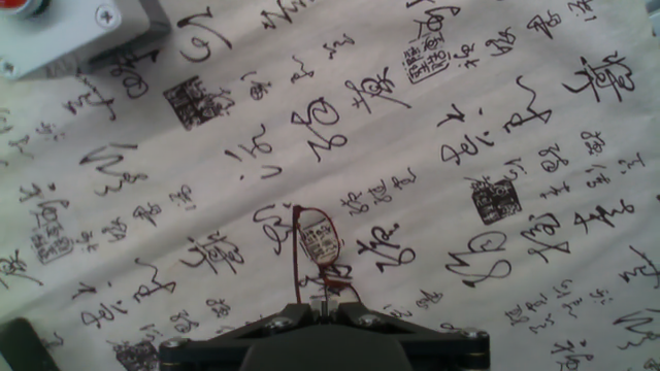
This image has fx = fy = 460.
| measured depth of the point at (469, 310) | 374mm. |
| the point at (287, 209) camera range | 349mm. |
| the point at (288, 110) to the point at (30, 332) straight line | 270mm. |
